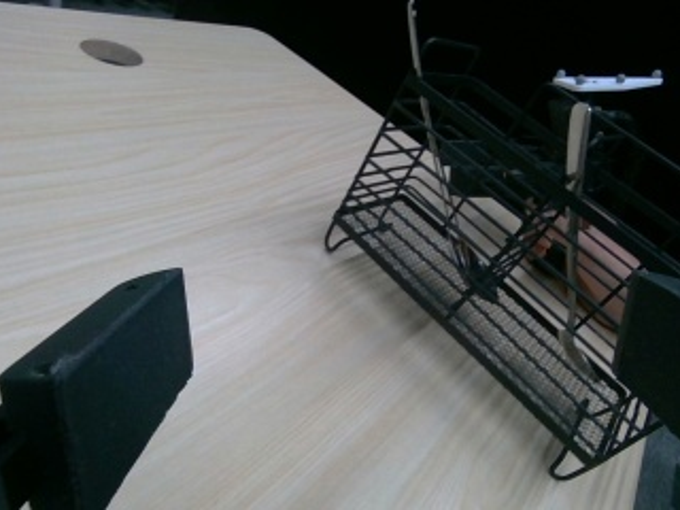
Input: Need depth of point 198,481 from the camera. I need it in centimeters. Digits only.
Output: 18.1
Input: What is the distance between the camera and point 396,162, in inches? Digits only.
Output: 18.4
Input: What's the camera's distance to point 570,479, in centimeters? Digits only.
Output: 24.5
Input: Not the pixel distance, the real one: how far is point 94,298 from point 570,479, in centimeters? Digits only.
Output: 26.5
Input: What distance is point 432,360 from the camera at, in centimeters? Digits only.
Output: 27.8
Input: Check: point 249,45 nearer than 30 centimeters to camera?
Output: No.
